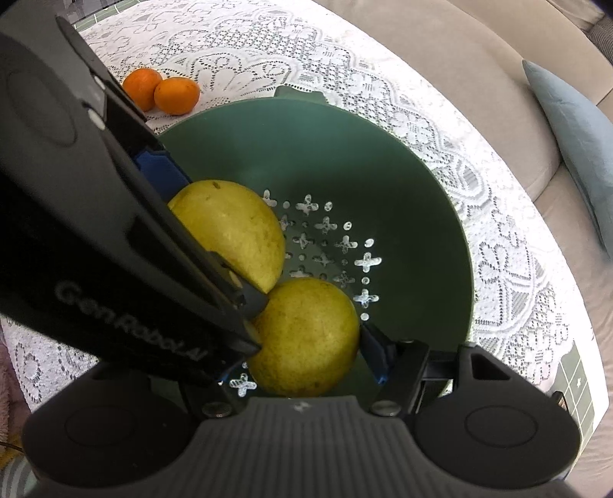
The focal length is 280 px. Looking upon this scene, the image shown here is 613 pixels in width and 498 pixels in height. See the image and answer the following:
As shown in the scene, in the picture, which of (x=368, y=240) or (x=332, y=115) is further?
(x=368, y=240)

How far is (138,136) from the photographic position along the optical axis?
4.13 inches

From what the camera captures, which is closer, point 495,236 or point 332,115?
point 332,115

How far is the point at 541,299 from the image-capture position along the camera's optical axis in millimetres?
237

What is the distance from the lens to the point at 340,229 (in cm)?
21.8

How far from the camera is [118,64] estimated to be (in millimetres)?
258

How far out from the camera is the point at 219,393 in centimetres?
6.2

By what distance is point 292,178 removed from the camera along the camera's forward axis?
20.5 cm

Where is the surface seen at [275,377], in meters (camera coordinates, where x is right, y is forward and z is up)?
(-0.011, 0.116, -0.051)

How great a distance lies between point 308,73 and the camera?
0.28 metres

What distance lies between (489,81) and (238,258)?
1.770 ft

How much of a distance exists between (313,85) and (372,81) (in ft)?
0.27

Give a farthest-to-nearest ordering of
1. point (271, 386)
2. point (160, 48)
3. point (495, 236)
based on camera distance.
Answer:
point (160, 48) > point (495, 236) > point (271, 386)

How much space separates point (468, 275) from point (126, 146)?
178mm

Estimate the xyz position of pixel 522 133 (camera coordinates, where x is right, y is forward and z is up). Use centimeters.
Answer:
(36.5, 33.8, 20.7)

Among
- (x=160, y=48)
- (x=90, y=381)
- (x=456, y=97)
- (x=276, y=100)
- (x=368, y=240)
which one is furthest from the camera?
(x=456, y=97)

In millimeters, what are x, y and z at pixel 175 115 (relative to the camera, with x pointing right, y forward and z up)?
(-123, 236, 139)

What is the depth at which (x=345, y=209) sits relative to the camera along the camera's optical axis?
21.1cm

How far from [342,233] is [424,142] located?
156 mm

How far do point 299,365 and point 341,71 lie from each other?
0.33 metres

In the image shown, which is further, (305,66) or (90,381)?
(305,66)

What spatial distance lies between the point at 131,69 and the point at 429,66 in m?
0.43

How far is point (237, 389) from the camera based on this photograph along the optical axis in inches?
6.80
